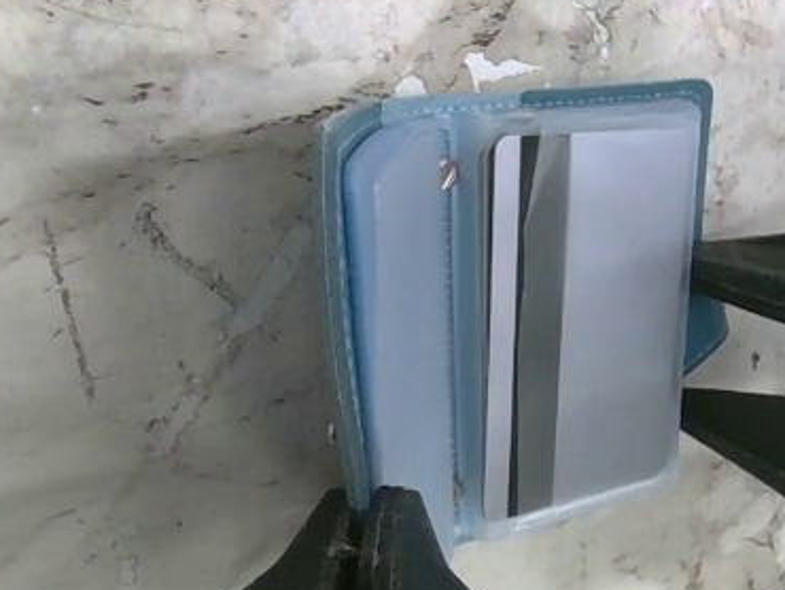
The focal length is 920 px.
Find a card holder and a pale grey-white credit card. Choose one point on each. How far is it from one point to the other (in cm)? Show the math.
Card holder: at (525, 330), depth ≈ 20.0 cm
Pale grey-white credit card: at (592, 192), depth ≈ 20.0 cm
Difference across the image ≈ 3.3 cm
Depth difference = 20.0 − 20.0 = 0.0 cm
Straight-line distance = √(difference across the image² + depth difference²) = √(3.3² + 0.0²) = 3.3 cm
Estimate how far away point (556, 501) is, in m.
0.22
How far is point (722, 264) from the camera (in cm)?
21.3
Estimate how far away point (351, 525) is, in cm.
12.5
